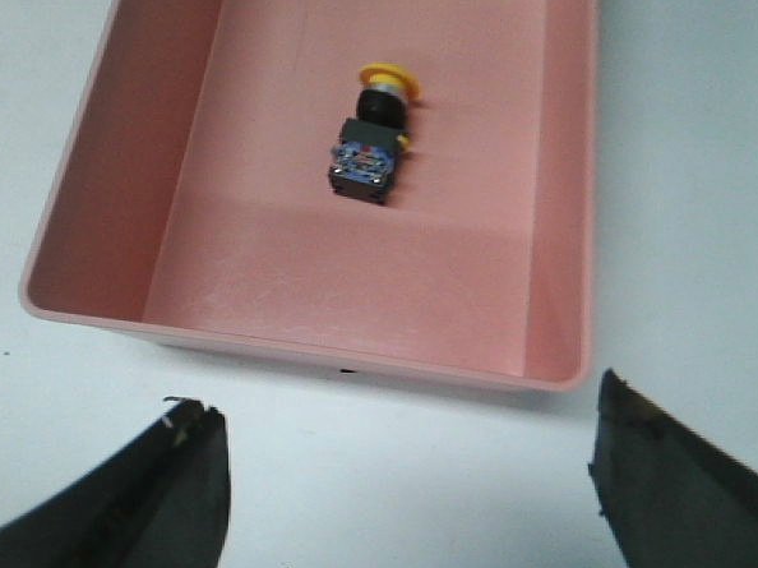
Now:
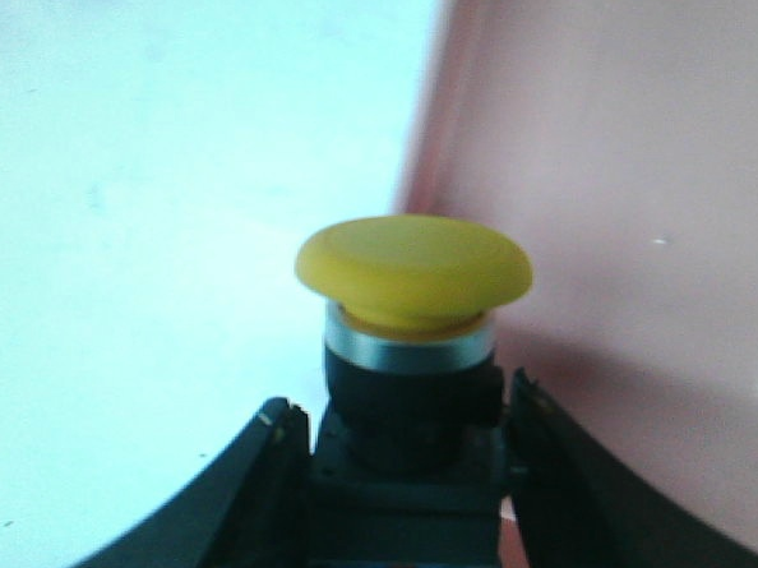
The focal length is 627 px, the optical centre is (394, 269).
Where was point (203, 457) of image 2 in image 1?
[21, 350]
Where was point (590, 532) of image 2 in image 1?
on the gripper
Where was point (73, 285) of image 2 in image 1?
out of view
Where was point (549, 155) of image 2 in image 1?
[278, 87]
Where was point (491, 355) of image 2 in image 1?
moved
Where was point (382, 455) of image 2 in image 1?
moved
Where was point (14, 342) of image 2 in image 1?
out of view
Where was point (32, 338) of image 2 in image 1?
out of view
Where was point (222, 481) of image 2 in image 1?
on the gripper
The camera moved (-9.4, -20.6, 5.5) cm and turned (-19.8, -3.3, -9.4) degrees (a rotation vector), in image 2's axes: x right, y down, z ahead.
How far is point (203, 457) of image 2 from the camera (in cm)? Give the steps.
Same point in image 1: (21, 350)
Lens distortion: small
With the camera's turn undone = (21, 350) rotated by (19.8, 3.3, 9.4) degrees = (67, 72)
Shift in y = 72 - 457 = -385 px
Pixels from centre = 72 - 269 = -197 px
Depth = (focal length * move down - pixels from centre * move ahead) / shift = (627 * (-20.6) - (-197) * 5.5) / (-385) = (-12916.2 - (-1083.5)) / (-385) = -11832.7 / (-385) = 30.7 cm
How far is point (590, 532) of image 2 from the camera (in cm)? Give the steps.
Same point in image 1: it moves with the camera, so can't triangulate
Depth by eye ~ 7.0 cm
